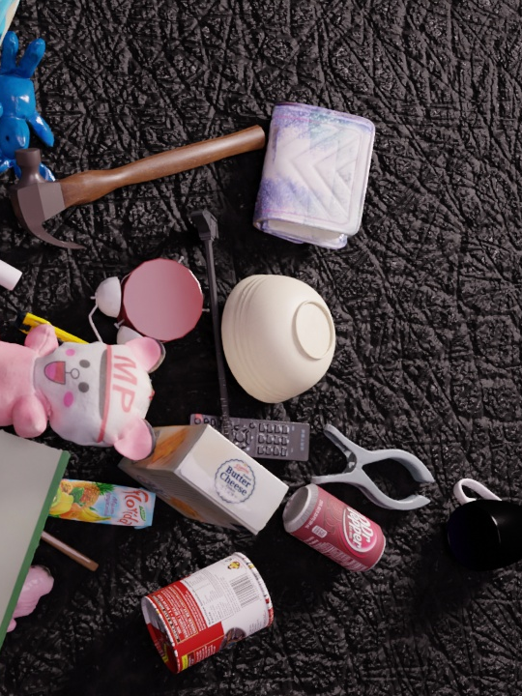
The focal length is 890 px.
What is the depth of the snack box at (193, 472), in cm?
90.5
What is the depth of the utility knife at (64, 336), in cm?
96.4
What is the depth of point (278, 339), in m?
0.971
